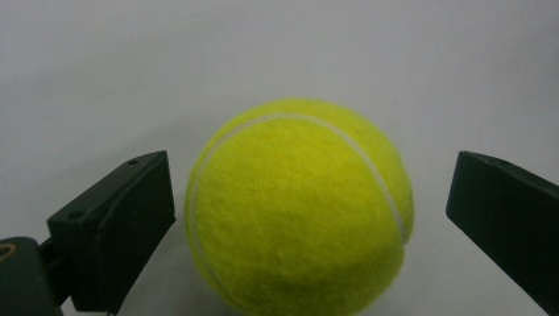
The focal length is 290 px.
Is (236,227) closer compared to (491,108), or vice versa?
(236,227)

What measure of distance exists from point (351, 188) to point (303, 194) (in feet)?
0.034

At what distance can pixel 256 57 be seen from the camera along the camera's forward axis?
0.491ft

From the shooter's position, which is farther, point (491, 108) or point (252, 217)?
point (491, 108)

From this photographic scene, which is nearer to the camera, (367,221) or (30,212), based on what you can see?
(367,221)

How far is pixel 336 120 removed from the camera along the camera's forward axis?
0.232 ft

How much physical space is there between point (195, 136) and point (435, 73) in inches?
5.96

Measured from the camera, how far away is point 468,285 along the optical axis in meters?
0.133

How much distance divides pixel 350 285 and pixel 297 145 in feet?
0.109

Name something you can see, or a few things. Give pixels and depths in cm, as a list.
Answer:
- tennis ball (299,211): 5.9 cm

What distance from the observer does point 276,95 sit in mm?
144

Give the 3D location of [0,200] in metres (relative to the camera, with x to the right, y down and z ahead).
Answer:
(-0.099, 0.015, 0.101)

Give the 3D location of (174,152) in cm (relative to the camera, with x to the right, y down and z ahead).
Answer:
(-4.5, -0.3, 12.2)

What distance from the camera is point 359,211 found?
0.061 metres

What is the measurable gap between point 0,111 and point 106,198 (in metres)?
0.089

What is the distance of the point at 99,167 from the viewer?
112 mm

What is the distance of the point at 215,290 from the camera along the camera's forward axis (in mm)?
106

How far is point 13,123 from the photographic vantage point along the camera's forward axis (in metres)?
0.111
